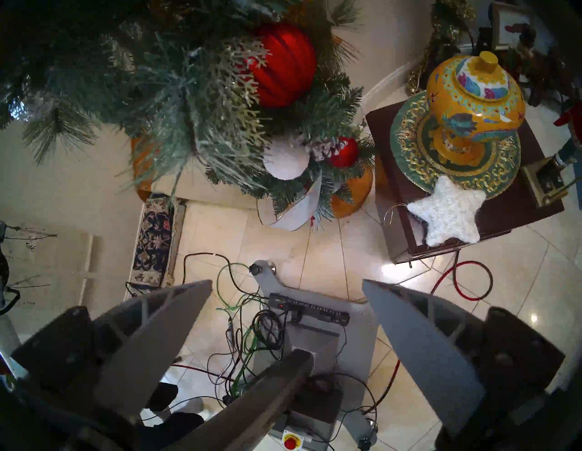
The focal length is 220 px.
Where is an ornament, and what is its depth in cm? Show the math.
Pixel: (447, 214)
Edges: (406, 206), (475, 217)
Span in pixels = √((475 − 406)² + (217 − 206)²) = 70 px
Actual span ≈ 11.1 cm
Distance = focal length × actual span ÷ span in pixels = 220 × 11.1 ÷ 70 = 34.9 cm
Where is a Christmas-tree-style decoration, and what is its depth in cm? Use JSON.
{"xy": [188, 94], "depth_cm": 14.4}
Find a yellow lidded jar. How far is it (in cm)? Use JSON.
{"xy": [471, 94], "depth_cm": 23.4}
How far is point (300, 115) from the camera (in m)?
0.21
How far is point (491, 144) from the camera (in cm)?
35.2
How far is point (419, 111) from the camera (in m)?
0.41
